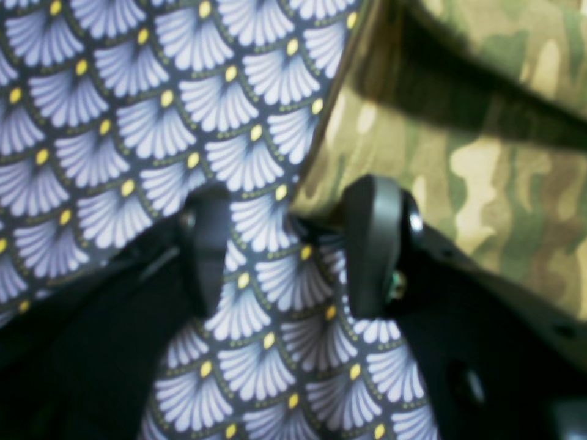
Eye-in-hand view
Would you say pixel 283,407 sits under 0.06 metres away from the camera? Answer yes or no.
No.
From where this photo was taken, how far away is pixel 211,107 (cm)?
13.7 centimetres.
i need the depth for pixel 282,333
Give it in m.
0.137 metres.
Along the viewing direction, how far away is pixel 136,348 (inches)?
2.9 inches.
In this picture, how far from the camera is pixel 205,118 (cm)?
13.7 centimetres.
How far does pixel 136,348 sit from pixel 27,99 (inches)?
4.8 inches.
